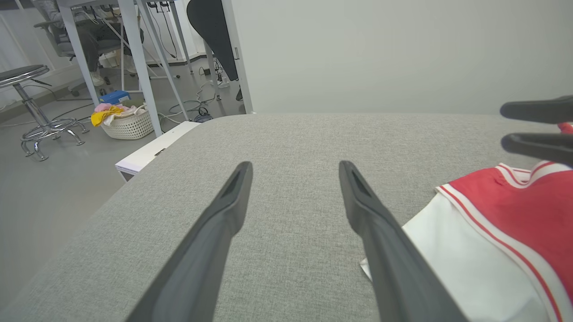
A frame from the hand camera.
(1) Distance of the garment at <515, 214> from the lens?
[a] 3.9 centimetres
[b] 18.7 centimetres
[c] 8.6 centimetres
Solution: [b]
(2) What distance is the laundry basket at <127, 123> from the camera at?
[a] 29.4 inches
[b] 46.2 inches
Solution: [b]
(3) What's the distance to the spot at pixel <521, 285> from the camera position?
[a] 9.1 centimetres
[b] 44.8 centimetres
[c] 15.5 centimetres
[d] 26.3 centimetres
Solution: [c]
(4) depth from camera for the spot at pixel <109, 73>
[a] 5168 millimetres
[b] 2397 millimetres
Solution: [b]
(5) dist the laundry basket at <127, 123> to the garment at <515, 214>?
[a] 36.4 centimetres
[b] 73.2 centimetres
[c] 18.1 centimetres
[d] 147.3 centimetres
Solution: [d]
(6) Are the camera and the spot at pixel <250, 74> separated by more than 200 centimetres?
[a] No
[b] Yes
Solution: [a]
